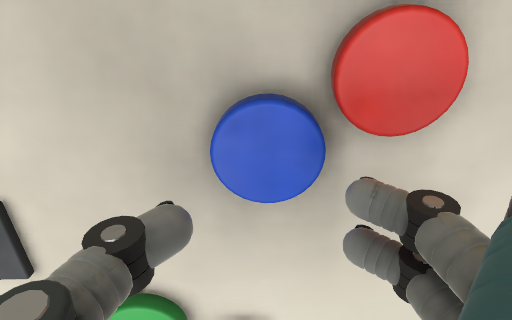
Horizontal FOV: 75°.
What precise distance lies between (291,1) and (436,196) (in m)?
0.102

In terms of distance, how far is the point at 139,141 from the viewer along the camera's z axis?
0.607 feet

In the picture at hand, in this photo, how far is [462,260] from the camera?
0.090 meters

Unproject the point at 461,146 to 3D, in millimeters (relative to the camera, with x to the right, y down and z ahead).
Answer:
(111, -7, 182)

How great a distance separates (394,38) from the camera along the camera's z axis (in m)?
0.144

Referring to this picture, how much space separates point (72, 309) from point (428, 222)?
10.5 cm

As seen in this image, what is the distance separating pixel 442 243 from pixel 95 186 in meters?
0.181

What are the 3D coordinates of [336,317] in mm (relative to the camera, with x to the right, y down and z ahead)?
(59, 116, 248)

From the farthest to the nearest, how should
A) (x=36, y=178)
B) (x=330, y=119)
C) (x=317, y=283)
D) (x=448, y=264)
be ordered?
(x=317, y=283) → (x=36, y=178) → (x=330, y=119) → (x=448, y=264)

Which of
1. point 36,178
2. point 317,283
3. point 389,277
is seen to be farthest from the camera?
point 317,283

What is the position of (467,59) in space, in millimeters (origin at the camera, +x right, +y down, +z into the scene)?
(93, -44, 148)

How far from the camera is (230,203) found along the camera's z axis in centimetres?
20.3

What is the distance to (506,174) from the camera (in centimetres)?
19.0

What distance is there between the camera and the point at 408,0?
0.492ft

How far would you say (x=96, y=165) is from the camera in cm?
19.3

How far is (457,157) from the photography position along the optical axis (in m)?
0.185

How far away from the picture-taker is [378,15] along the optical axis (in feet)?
0.465

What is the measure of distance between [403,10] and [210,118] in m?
0.102

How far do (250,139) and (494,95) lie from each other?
124 millimetres

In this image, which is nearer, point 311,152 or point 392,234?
point 311,152

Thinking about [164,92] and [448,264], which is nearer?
[448,264]

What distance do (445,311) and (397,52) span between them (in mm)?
103
